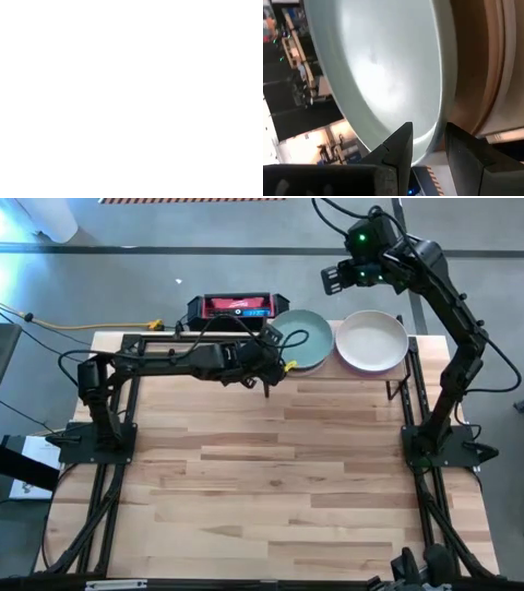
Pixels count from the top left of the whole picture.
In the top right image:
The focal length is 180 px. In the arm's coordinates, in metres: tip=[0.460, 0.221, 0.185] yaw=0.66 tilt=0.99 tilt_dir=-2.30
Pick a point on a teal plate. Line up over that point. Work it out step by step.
Teal plate: pixel (381, 71)
Where the gripper would land: (470, 112)
Error right in the picture: about -0.093 m
Error up in the picture: about 0.009 m
Picture right, in the arm's axes = (cos(yaw), sin(yaw)) = (cos(0.66), sin(0.66)) = (0.790, 0.613)
Picture up, in the arm's axes = (-sin(yaw), cos(yaw)) = (-0.613, 0.790)
Move = error right * picture right + error up * picture up = -0.093 * (0.790, 0.613) + 0.009 * (-0.613, 0.790) = (-0.079, -0.050) m
Target = tip + move = (0.460, 0.221) + (-0.079, -0.050) = (0.381, 0.171) m
Length of the move = sqrt((-0.079)^2 + (-0.050)^2) = 0.093 m
Lined up before moving (within 0.02 m)? 0.093 >= 0.02, so no
